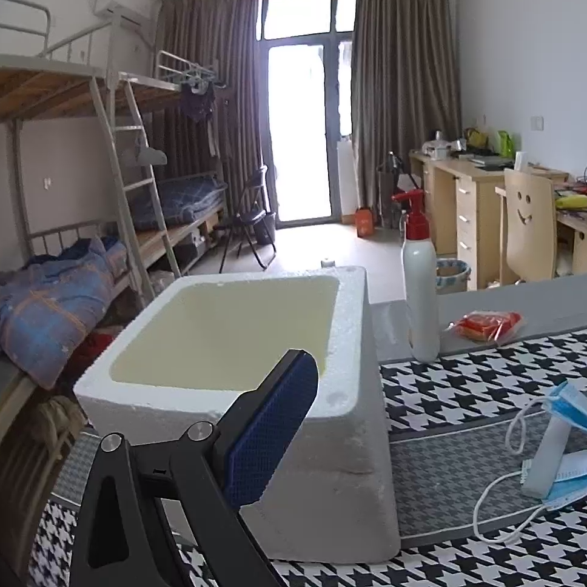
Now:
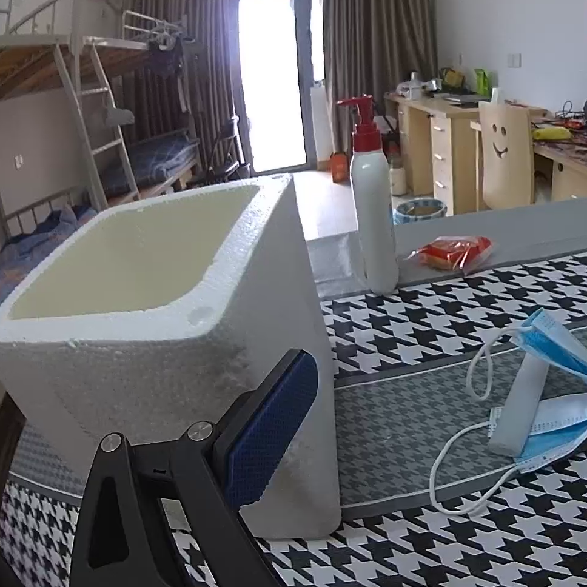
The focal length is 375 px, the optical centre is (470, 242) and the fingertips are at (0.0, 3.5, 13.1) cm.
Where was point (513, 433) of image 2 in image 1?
[541, 480]
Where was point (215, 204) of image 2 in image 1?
[300, 290]
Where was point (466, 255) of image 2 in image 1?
[499, 329]
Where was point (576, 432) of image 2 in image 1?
out of view
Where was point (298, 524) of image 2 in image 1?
[363, 552]
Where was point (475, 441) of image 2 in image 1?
[510, 486]
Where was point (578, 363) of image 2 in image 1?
out of view
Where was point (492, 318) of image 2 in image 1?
[522, 385]
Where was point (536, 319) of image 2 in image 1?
[562, 390]
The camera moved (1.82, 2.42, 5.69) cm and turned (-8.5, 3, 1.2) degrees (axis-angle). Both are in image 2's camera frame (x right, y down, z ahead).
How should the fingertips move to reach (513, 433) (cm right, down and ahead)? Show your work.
Match in image 1: (541, 480)
Lens distortion: too large to triangulate
Depth by eye ≈ 21.3 cm
Right of the camera ≈ 2.7 cm
Down from the camera ≈ 12.0 cm
Offset = (right, down, depth) − fingertips = (2.7, 12.0, 21.3) − (0.0, 3.5, 13.1) = (2.7, 8.5, 8.2) cm
If I closed now, would that point be between the fingertips? no
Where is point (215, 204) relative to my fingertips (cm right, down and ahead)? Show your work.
Match in image 1: (300, 290)
Lens distortion: too large to triangulate
Depth by eye ≈ 19.8 cm
Right of the camera ≈ -16.3 cm
Down from the camera ≈ -2.4 cm
Offset = (right, down, depth) − fingertips = (-16.3, -2.4, 19.8) − (0.0, 3.5, 13.1) = (-16.3, -5.9, 6.7) cm
If I closed now, would that point be between the fingertips? no
